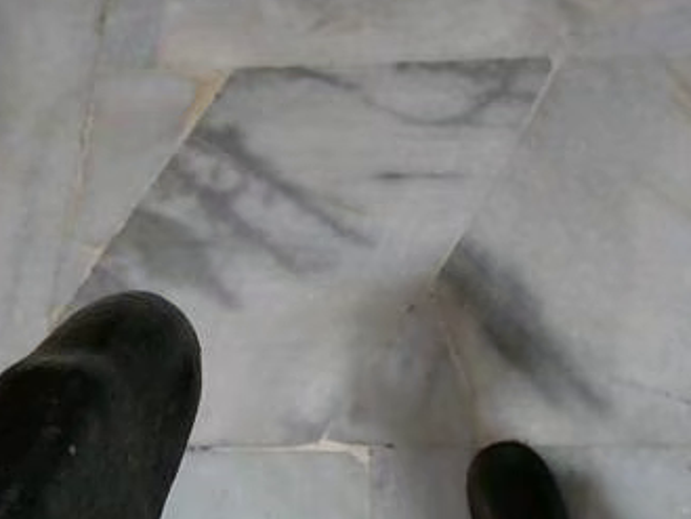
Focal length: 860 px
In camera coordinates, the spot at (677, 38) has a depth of six hundred eighty-one millimetres.
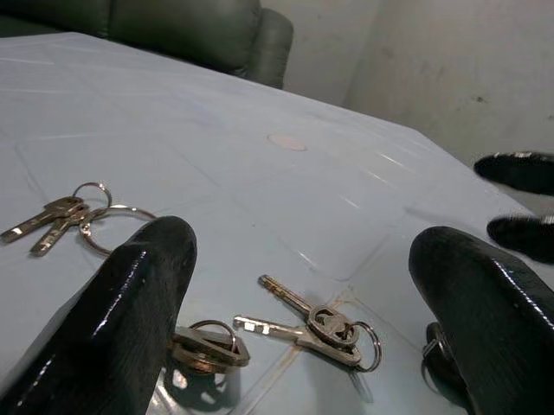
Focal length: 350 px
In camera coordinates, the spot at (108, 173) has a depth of two hundred twenty-eight millimetres.
